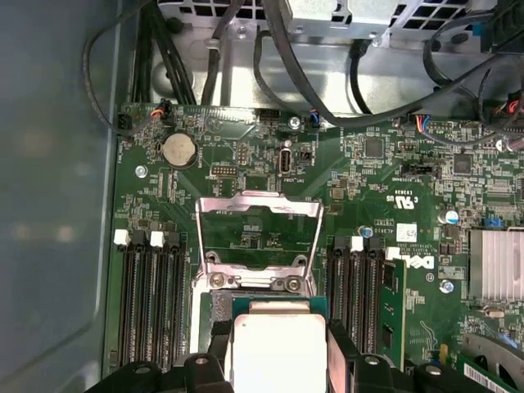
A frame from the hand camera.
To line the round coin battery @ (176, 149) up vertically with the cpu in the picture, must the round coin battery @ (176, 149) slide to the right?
Yes
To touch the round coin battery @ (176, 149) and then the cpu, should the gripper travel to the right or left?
Right
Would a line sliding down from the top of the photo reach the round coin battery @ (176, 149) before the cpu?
Yes
